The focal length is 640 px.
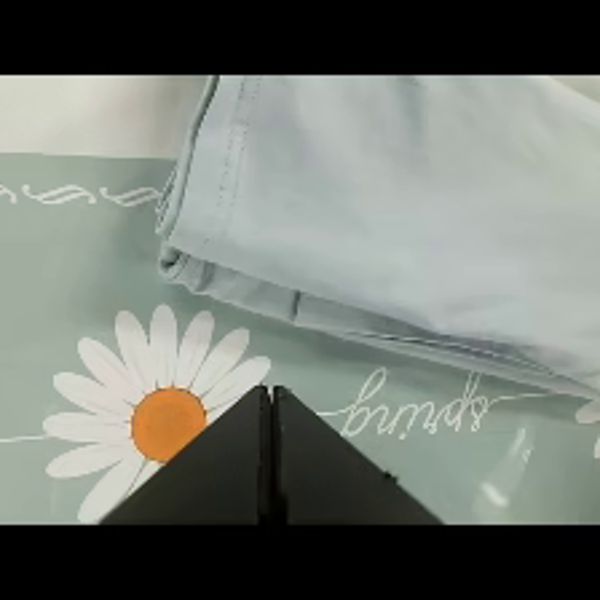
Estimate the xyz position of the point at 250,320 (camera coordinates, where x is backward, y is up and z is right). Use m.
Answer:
(-0.334, -0.005, -0.015)

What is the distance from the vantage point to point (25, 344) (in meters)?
0.298

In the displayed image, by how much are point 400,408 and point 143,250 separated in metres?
0.167

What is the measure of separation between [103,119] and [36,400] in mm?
137

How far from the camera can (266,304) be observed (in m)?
0.336

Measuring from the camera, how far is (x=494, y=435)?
38.6cm

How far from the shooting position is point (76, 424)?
0.305 m

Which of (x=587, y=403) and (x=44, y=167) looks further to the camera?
(x=587, y=403)

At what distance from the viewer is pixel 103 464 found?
12.20 inches

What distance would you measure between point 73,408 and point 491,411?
0.784 feet

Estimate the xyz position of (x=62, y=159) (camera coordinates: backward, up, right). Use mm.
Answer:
(-302, 71, -101)

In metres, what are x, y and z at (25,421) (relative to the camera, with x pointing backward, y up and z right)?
(-0.298, -0.052, -0.118)

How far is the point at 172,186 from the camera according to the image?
31.6 centimetres

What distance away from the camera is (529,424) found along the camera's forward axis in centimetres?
39.5

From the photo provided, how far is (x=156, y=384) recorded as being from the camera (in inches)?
12.51

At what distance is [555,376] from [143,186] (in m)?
0.269

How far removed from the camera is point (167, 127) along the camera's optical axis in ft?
1.041

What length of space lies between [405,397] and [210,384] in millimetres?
114

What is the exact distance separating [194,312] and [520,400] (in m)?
0.209
